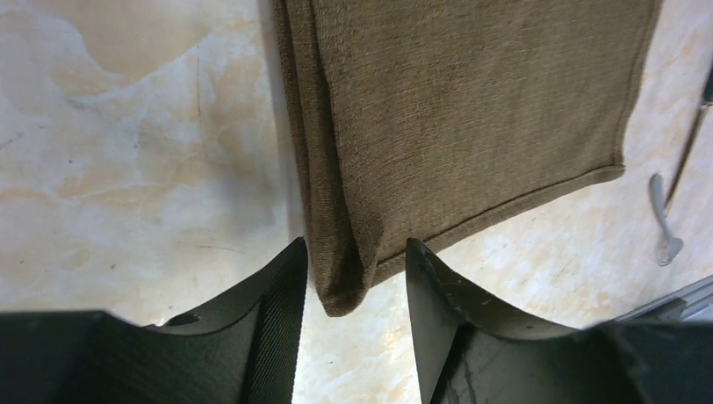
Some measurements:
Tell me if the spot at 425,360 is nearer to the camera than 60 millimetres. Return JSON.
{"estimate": false}
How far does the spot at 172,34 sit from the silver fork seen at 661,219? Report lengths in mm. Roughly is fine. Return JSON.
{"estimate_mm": 438}
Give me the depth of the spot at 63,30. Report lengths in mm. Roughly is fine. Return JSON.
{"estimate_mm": 103}
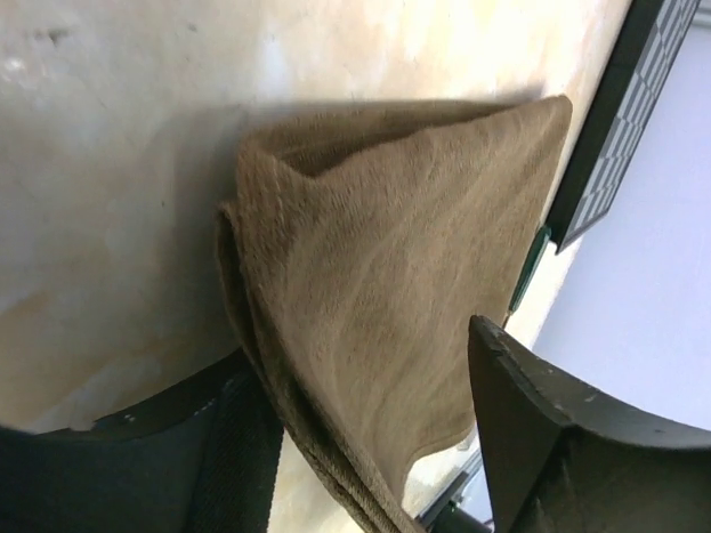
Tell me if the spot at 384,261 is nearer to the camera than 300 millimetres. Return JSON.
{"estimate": true}
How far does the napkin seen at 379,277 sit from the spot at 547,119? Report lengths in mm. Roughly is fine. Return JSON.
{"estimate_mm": 132}
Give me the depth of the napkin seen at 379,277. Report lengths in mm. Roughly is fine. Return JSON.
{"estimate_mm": 170}
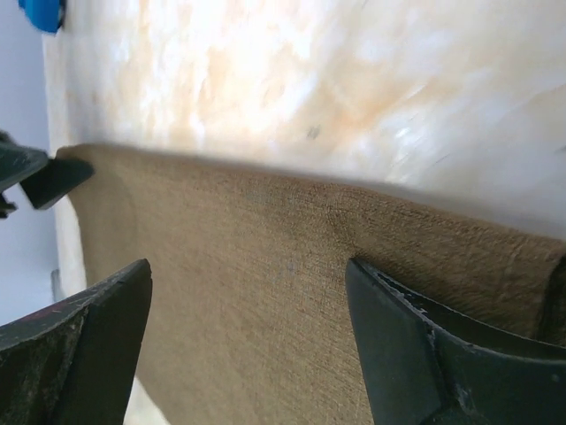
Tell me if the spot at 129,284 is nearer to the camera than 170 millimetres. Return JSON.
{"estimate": true}
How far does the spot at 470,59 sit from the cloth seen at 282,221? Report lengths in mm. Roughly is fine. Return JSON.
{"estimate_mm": 97}
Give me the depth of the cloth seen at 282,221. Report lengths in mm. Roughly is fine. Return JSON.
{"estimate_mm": 177}
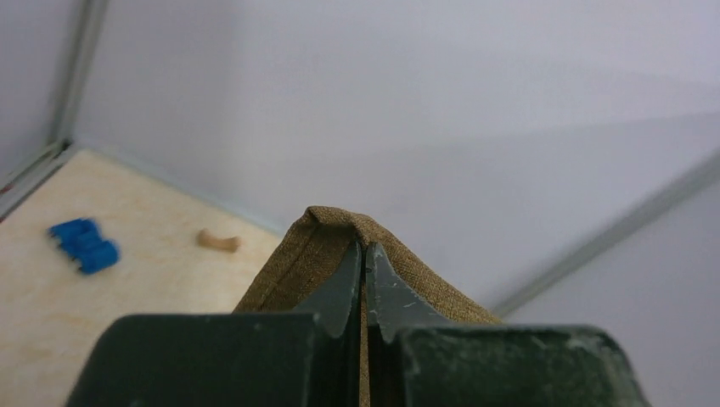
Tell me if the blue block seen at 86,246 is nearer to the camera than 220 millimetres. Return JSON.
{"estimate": false}
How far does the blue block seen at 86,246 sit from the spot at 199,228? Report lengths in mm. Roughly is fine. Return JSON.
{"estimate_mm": 213}
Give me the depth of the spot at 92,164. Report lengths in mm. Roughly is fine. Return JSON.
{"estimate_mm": 690}
